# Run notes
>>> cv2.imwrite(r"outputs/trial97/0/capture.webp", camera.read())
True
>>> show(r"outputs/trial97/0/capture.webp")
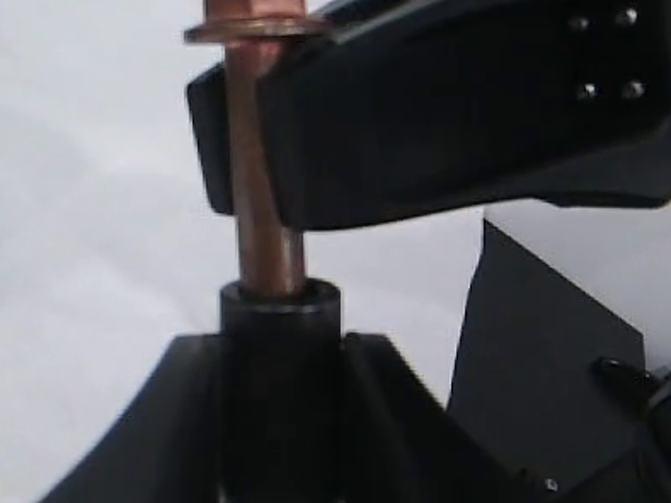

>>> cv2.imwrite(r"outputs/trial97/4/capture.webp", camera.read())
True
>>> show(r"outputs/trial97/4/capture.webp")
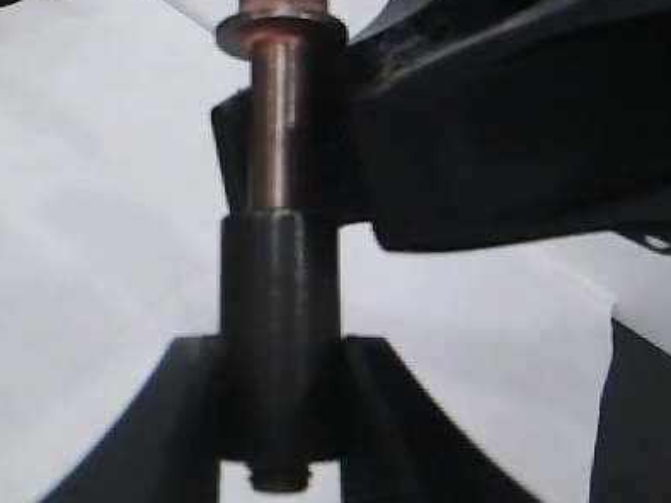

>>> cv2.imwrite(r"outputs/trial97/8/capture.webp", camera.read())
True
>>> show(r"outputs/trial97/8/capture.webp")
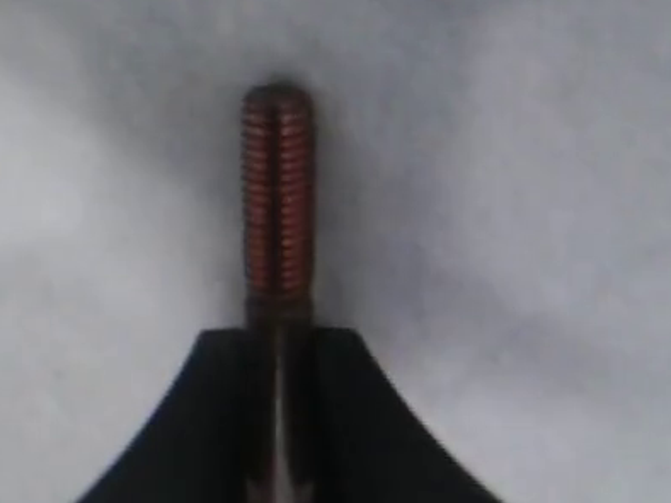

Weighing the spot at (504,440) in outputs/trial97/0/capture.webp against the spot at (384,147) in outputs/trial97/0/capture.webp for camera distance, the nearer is the spot at (384,147) in outputs/trial97/0/capture.webp.
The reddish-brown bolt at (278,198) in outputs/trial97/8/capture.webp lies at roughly 10.3 cm from the camera.
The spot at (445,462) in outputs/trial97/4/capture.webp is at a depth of 8.5 cm.
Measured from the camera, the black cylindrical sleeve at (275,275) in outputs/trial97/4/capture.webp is 11.5 cm away.
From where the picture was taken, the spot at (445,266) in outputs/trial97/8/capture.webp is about 11.4 cm away.
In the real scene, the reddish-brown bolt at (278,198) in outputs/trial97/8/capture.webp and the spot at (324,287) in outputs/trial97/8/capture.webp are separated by 2.3 cm, point to point.
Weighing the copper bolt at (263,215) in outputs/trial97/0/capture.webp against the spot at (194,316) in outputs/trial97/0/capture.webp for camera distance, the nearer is the copper bolt at (263,215) in outputs/trial97/0/capture.webp.
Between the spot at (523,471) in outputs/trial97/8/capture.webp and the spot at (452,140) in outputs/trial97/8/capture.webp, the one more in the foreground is the spot at (452,140) in outputs/trial97/8/capture.webp.
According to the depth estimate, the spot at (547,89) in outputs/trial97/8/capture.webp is 9.7 cm from the camera.
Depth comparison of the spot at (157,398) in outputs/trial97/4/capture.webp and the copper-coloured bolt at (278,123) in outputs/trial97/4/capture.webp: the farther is the copper-coloured bolt at (278,123) in outputs/trial97/4/capture.webp.
